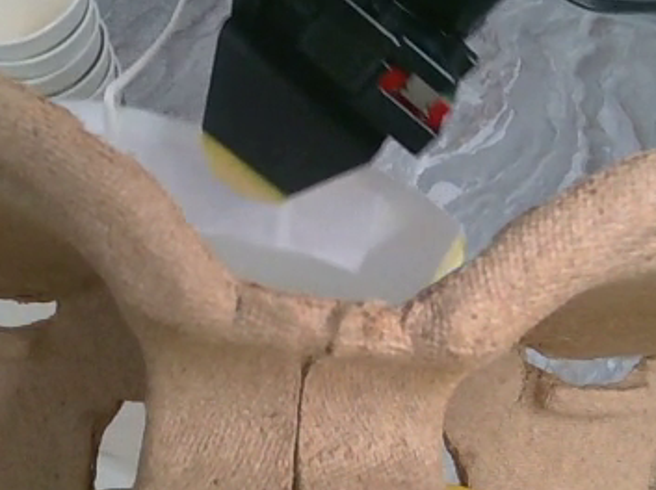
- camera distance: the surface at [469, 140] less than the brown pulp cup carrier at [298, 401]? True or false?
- False
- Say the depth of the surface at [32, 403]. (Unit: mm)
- 96 mm.
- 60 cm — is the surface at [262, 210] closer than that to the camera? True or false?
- True
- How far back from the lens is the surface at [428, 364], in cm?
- It's about 6.4 cm away.
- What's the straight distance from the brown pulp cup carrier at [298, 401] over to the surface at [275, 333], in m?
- I'd say 0.007 m.
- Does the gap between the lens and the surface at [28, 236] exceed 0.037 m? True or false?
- True
